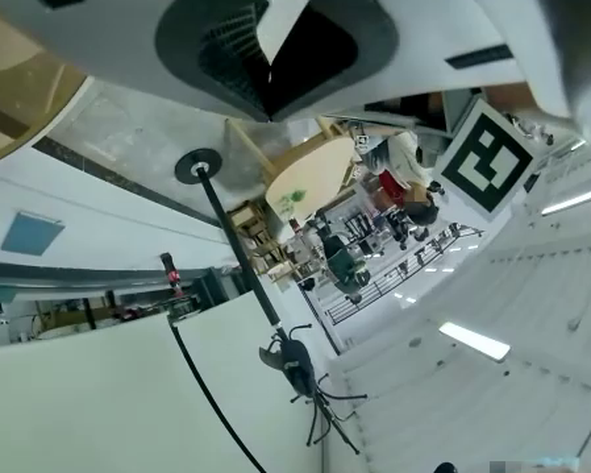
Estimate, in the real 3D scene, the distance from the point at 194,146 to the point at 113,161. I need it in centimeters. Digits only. 41.5
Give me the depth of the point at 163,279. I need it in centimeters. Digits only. 116.3
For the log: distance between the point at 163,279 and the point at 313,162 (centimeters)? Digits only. 119.5
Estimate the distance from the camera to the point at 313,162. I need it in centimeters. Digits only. 83.5
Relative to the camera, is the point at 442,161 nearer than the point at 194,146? Yep.
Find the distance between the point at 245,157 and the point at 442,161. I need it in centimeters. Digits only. 130.5
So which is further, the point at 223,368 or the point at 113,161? point at 223,368
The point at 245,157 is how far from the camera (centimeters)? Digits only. 125.1
